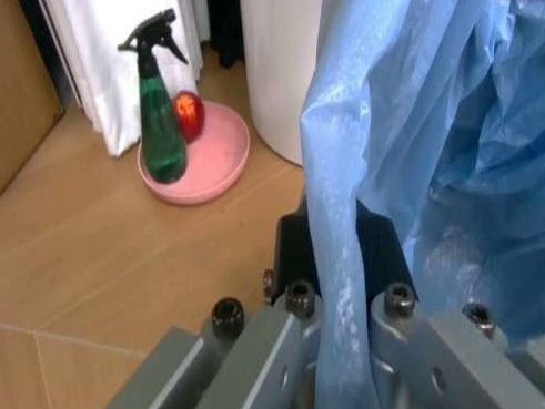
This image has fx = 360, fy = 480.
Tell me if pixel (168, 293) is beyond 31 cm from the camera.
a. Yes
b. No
a
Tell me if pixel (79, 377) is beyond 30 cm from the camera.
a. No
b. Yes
b
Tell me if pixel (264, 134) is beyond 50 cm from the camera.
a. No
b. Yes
b
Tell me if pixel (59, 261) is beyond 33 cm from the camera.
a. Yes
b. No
a
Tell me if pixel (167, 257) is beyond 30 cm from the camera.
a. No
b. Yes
b
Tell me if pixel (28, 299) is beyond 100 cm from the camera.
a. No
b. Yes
a
